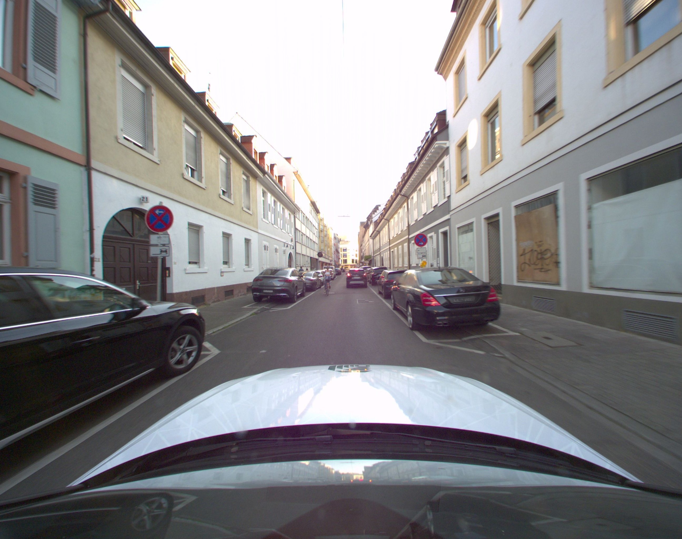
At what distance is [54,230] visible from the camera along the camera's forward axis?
17.4 feet

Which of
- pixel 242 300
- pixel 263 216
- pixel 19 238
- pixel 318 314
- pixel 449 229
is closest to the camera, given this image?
pixel 19 238

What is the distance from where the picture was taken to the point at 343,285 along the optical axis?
23738mm

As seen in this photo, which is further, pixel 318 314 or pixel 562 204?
pixel 318 314

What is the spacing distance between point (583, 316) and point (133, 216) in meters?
12.2

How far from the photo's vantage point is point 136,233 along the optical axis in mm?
8955

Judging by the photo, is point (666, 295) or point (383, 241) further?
point (383, 241)

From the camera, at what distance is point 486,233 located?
1010cm

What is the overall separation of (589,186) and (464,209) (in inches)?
244

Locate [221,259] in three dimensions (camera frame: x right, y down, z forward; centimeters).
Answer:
(-597, -40, 1230)

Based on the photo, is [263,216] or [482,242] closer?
[482,242]

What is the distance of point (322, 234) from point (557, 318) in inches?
2340

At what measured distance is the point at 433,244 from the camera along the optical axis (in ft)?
53.0

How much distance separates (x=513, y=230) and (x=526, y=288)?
6.17 feet

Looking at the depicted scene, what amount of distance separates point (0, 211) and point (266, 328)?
561 centimetres

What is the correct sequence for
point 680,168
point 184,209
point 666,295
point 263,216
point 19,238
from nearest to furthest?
point 680,168, point 666,295, point 19,238, point 184,209, point 263,216

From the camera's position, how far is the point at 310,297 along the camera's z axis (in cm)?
1491

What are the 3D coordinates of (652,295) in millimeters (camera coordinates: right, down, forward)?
(5434, 484, 4525)

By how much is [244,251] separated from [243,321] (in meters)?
7.75

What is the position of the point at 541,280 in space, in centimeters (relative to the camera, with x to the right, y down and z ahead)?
(547, 36, 714)

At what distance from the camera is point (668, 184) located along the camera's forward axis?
4273mm

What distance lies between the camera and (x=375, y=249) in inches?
2108

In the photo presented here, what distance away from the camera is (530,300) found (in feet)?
25.0
